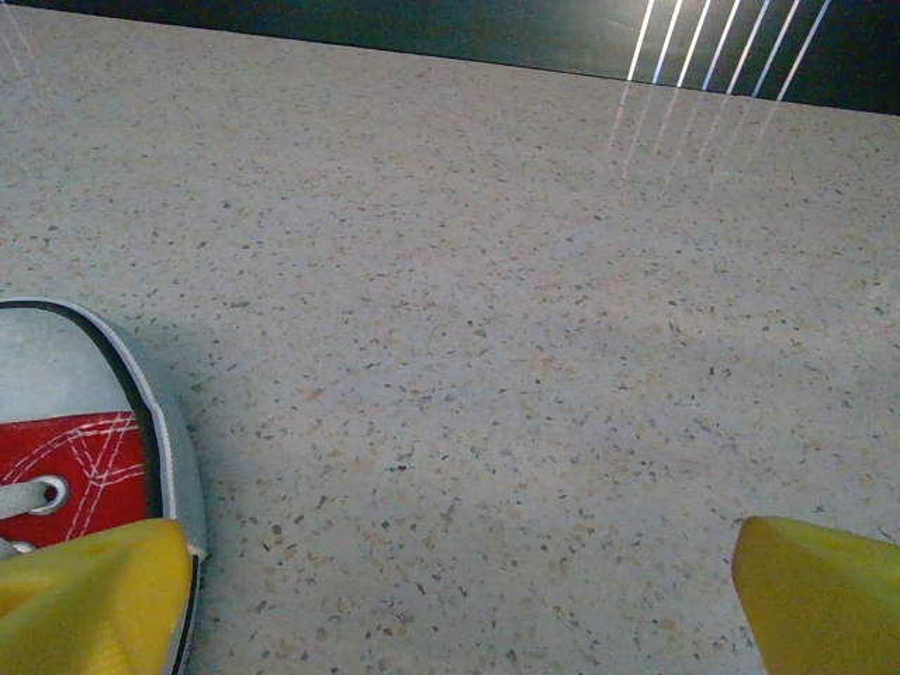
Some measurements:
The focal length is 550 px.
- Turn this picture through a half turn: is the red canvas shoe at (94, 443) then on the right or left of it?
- Right
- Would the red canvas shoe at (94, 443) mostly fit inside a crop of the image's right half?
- No
